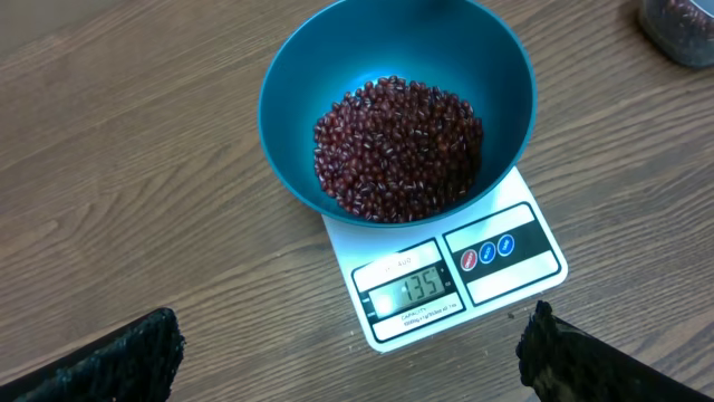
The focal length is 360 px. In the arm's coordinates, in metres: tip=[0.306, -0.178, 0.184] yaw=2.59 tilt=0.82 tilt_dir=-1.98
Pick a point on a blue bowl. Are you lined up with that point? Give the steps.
Blue bowl: pixel (440, 42)
Going straight down, the gripper lands at: (391, 335)
Gap right in the image ≈ 0.044 m
Gap up in the image ≈ 0.202 m
Image right, in the arm's axes = (cos(yaw), sin(yaw)) = (cos(2.59), sin(2.59)) = (-0.852, 0.524)
Image up, in the arm's axes = (-sin(yaw), cos(yaw)) = (-0.524, -0.852)
Move = gap right × image right + gap up × image up = 0.044 × (-0.852, 0.524) + 0.202 × (-0.524, -0.852) = (-0.143, -0.149) m
Target = tip + move = (0.306, -0.178) + (-0.143, -0.149) = (0.163, -0.327) m
Distance to move = √((-0.143)² + (-0.149)²) = 0.207 m
Lined up (within 0.02 m)? 0.207 ≥ 0.02, so no
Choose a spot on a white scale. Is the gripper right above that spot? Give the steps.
White scale: pixel (432, 274)
Going straight down, the gripper lands at: (391, 335)
Gap right in the image ≈ 0.031 m
Gap up in the image ≈ 0.043 m
Image right, in the arm's axes = (cos(yaw), sin(yaw)) = (cos(2.59), sin(2.59)) = (-0.852, 0.524)
Image up, in the arm's axes = (-sin(yaw), cos(yaw)) = (-0.524, -0.852)
Move = gap right × image right + gap up × image up = 0.031 × (-0.852, 0.524) + 0.043 × (-0.524, -0.852) = (-0.049, -0.020) m
Target = tip + move = (0.306, -0.178) + (-0.049, -0.020) = (0.257, -0.198) m
Distance to move = √((-0.049)² + (-0.020)²) = 0.053 m
Lined up (within 0.02 m)? 0.053 ≥ 0.02, so no
